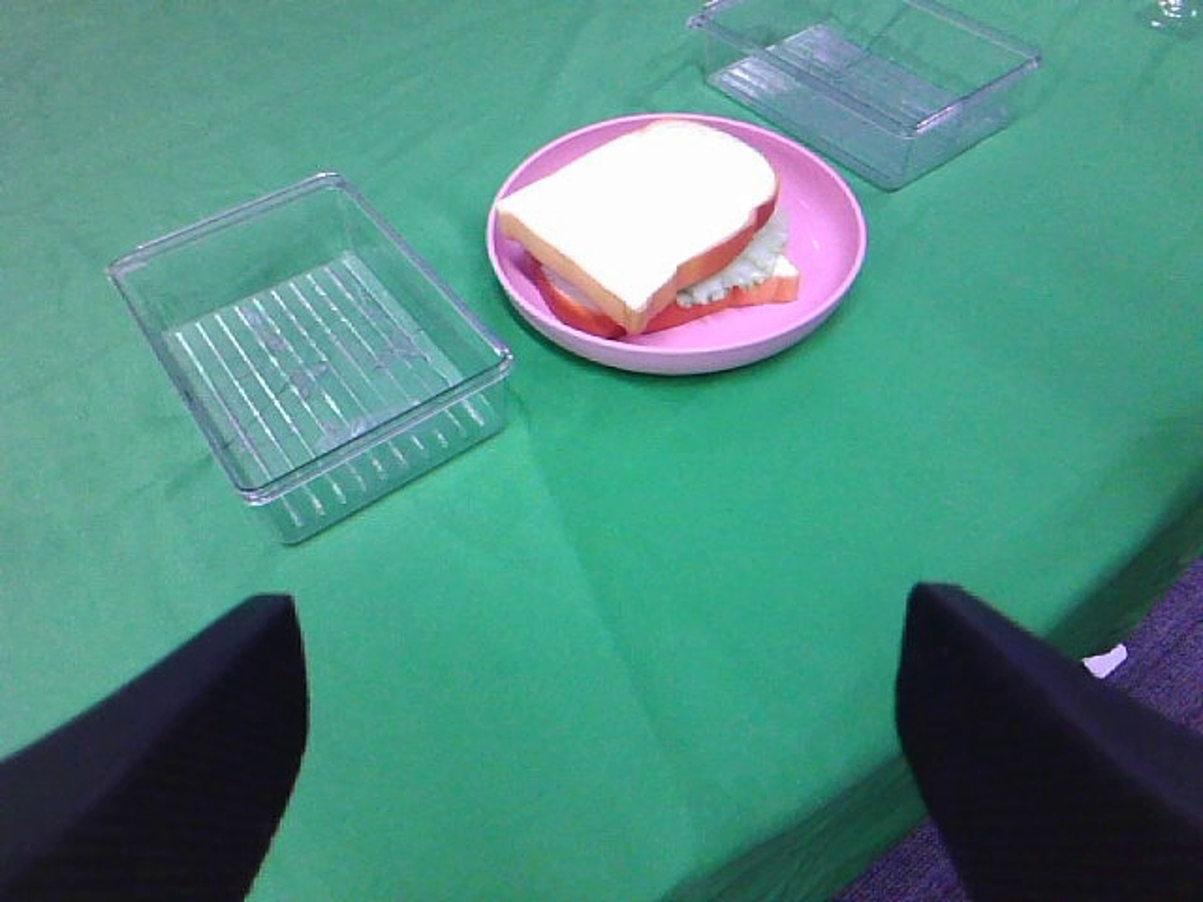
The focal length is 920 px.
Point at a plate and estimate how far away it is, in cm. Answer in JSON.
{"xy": [724, 339], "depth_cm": 49.3}
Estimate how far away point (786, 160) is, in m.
0.56
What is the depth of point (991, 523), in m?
0.42
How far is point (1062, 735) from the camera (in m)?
0.08
